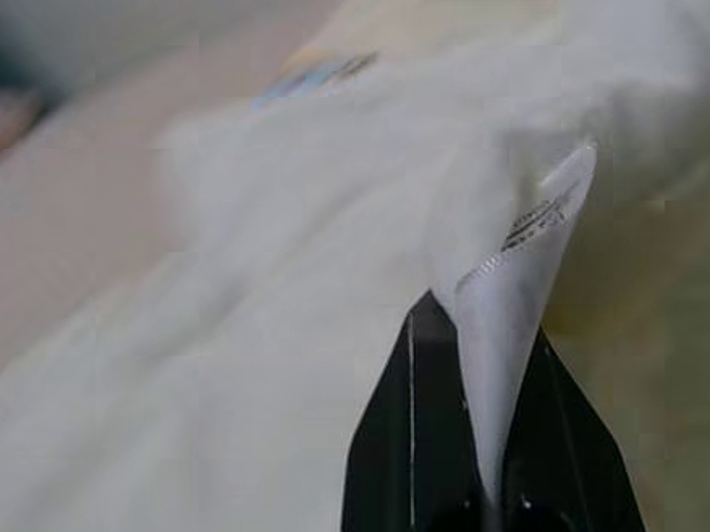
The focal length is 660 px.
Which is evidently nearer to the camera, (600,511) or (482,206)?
(600,511)

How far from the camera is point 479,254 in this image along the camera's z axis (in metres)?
0.08

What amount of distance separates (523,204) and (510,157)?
1.0 centimetres

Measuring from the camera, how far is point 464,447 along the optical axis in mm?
70

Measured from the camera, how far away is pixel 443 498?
0.217ft

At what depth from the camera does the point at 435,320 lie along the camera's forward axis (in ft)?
0.27

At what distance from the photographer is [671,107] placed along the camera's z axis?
0.12 metres

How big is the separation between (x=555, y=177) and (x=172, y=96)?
0.79m

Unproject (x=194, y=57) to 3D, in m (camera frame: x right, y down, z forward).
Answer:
(-0.221, -0.290, 0.906)

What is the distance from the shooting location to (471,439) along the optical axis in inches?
2.78

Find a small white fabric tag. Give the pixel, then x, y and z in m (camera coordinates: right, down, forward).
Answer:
(523, 277), at (0.020, 0.001, 0.076)

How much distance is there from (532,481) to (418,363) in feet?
0.06

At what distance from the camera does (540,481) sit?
2.59 inches

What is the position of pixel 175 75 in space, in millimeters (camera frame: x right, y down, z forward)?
(-237, -254, 870)

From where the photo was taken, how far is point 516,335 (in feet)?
0.24
